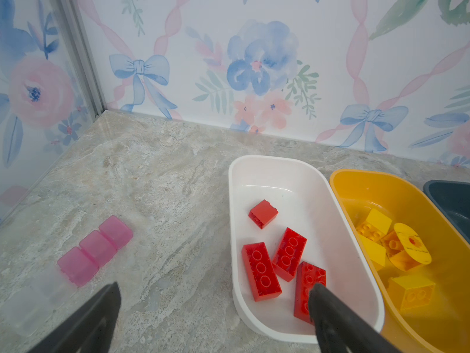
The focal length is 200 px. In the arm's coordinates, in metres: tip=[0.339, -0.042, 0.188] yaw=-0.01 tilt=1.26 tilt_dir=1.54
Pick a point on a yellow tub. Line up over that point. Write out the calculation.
Yellow tub: at (430, 329)
Going straight down, the gripper lands: below the picture
Error right in the picture: about 0.301 m
Error up in the picture: about 0.024 m
Picture right, in the arm's axes = (cos(yaw), sin(yaw)) = (cos(-0.01), sin(-0.01)) = (1.000, -0.010)
Picture up, in the arm's axes = (-sin(yaw), cos(yaw)) = (0.010, 1.000)
Move = error right * picture right + error up * picture up = 0.301 * (1.000, -0.010) + 0.024 * (0.010, 1.000) = (0.301, 0.021) m
Goal = tip + move = (0.339, -0.042) + (0.301, 0.021) = (0.640, -0.021) m
Distance to move = sqrt(0.301^2 + 0.021^2) = 0.302 m
Lined up before moving (within 0.02 m)? 0.302 >= 0.02, so no
